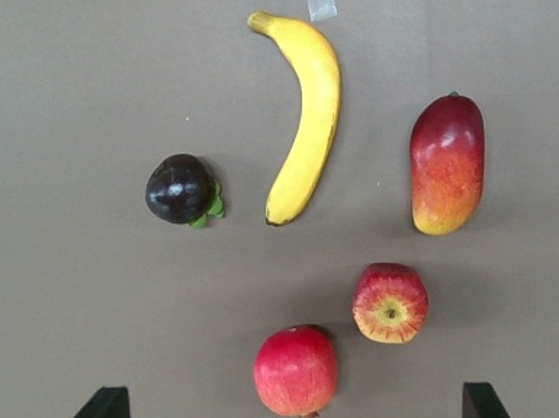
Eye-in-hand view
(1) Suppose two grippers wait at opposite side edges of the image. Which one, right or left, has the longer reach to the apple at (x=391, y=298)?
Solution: left
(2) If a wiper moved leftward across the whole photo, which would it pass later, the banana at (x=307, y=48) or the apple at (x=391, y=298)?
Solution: the banana
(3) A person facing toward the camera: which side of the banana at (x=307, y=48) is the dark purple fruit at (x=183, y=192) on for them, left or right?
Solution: right
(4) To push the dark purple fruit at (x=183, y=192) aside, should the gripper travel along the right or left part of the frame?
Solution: left
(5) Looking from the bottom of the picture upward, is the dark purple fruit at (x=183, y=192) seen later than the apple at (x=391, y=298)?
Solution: yes
